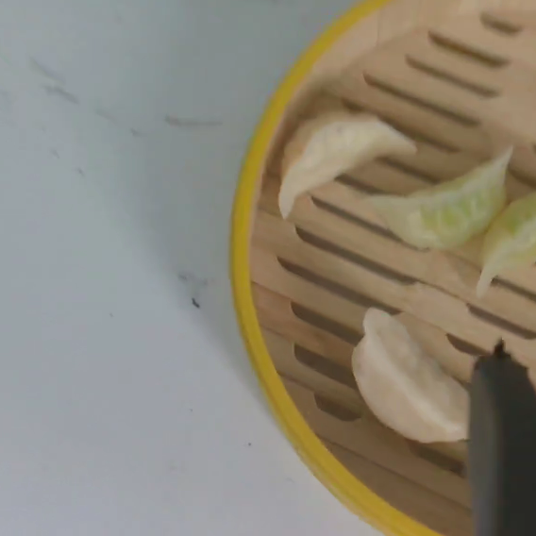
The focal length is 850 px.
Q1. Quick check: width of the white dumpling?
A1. About 3.1 cm.

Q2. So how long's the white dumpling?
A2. About 4.9 cm.

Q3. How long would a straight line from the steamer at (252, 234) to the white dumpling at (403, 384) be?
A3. About 8.1 cm.

